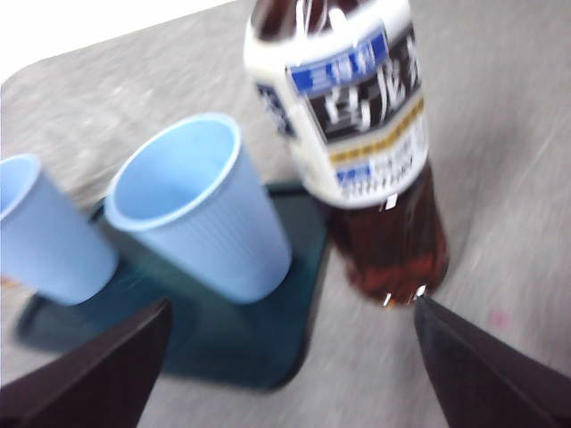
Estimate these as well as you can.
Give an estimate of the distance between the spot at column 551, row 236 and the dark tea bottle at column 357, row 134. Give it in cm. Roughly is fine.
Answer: 16 centimetres
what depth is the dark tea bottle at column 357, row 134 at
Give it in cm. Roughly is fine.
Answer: 15 centimetres
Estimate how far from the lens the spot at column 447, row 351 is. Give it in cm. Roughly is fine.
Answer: 10 centimetres
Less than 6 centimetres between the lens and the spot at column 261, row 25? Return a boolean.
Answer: False
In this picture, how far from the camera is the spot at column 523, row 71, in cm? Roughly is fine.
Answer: 33 centimetres
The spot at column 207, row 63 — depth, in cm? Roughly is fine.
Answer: 55 centimetres
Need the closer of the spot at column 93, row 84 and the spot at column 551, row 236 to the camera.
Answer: The spot at column 551, row 236
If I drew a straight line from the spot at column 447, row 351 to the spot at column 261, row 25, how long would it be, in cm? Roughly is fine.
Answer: 12 centimetres
